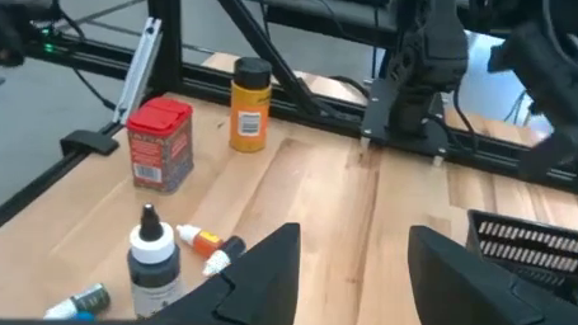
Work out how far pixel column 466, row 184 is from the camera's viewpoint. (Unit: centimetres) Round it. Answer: It's about 54 cm away.
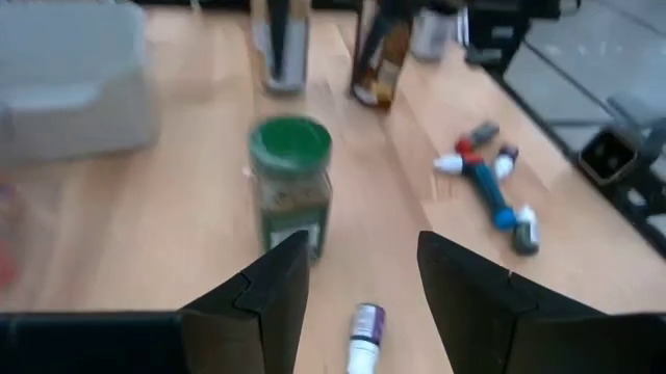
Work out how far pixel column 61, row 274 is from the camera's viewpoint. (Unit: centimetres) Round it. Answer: It's about 22 cm away.
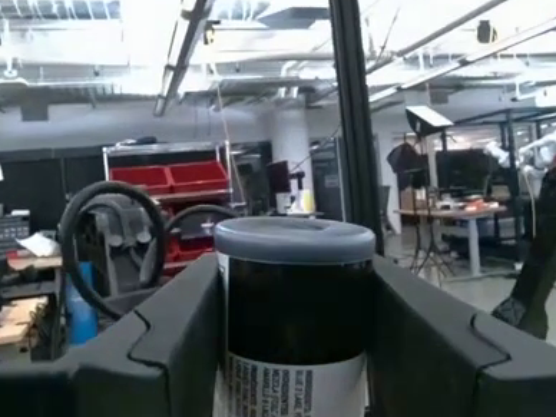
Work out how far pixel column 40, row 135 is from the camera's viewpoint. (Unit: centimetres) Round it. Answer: It's about 442 cm away.
